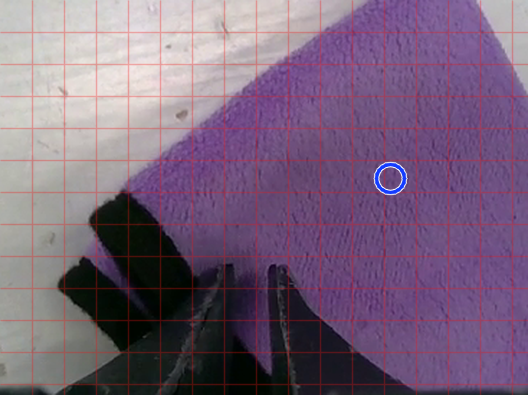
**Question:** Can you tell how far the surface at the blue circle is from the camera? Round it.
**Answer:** Roughly 0.18m

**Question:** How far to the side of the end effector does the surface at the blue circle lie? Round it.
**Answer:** Right by 0.04m

